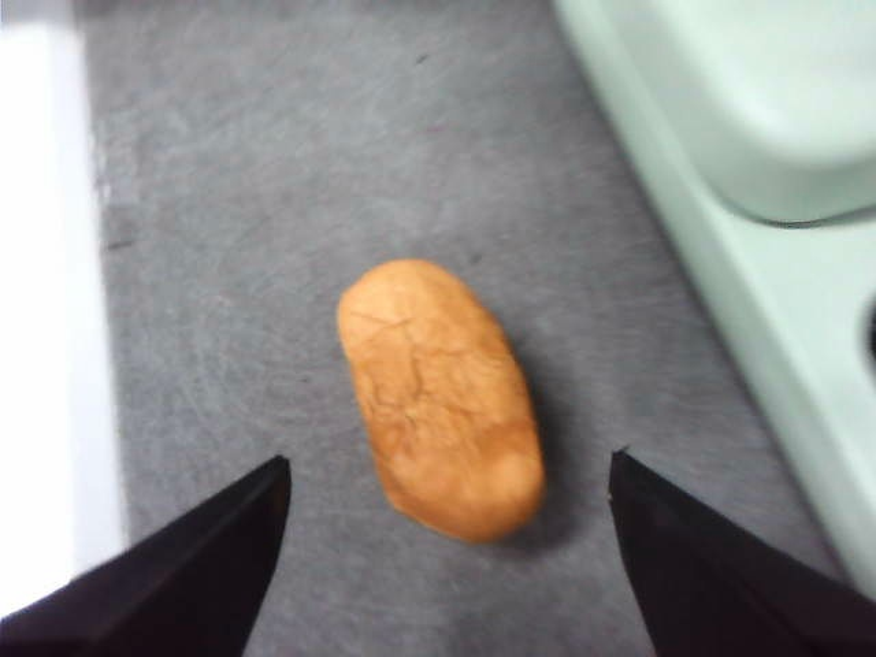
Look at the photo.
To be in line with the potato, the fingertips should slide 0.4 centimeters to the left.
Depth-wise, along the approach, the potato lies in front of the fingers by 5.2 centimeters.
